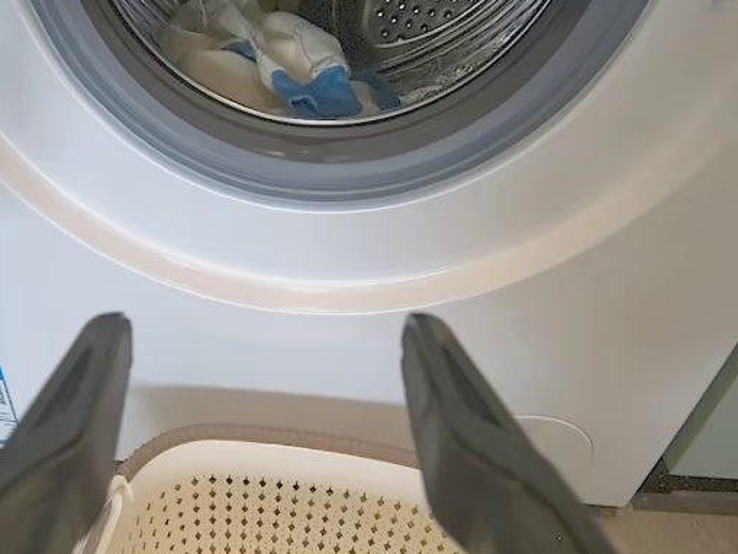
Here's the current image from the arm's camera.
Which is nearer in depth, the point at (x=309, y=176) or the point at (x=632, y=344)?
the point at (x=309, y=176)
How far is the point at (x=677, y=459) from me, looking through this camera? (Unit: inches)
approx. 23.8 inches
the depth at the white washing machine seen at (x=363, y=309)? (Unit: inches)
approx. 19.3 inches
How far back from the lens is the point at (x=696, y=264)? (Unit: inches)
approx. 18.3 inches
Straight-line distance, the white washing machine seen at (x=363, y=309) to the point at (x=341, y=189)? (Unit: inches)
approx. 3.6 inches
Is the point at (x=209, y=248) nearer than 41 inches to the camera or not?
yes
